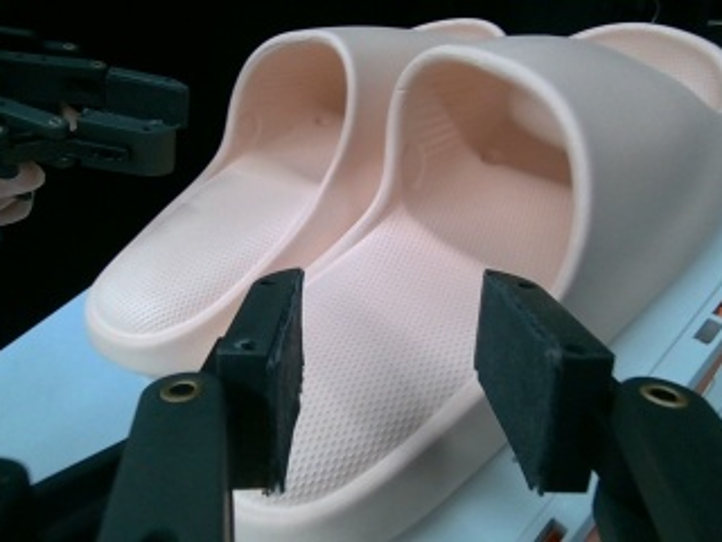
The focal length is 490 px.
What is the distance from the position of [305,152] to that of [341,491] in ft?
0.585

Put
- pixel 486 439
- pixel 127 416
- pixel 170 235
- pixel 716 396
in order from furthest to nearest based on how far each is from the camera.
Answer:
pixel 127 416 → pixel 716 396 → pixel 170 235 → pixel 486 439

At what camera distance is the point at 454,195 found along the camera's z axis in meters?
0.198

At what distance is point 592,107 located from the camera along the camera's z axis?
0.136 m

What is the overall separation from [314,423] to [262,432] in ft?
0.211

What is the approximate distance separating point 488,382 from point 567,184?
0.415ft

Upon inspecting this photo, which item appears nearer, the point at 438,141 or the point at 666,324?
the point at 666,324

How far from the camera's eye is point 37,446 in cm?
42.2

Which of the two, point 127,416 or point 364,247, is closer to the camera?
point 364,247

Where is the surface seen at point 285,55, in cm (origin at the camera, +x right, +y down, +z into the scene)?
(-3.5, -10.1, 22.7)

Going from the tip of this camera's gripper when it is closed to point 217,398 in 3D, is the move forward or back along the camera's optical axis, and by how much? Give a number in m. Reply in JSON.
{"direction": "back", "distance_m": 0.047}

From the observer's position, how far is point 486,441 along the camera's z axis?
0.138 metres

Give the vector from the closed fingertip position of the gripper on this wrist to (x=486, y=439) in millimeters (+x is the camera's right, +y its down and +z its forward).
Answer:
(30, 40, 26)

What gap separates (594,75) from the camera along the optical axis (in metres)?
0.149

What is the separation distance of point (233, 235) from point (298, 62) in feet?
0.309

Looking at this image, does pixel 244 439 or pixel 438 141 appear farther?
pixel 438 141

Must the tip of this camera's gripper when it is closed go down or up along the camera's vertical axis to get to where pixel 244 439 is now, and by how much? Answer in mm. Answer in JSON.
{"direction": "down", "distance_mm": 19}

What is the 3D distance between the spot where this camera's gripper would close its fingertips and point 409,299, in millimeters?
50

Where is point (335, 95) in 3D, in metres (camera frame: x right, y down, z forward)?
(-0.014, -0.096, 0.269)

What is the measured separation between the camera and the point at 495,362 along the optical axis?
3.64 inches

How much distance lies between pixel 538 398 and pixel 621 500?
17mm

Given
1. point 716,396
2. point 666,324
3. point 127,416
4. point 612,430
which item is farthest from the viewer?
point 127,416

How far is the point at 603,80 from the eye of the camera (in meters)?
0.148

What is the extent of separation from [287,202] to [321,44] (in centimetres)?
6.8

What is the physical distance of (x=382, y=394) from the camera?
0.138 metres

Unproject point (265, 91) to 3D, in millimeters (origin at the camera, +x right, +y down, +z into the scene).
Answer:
(-49, -91, 245)

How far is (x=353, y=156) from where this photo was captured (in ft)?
0.673
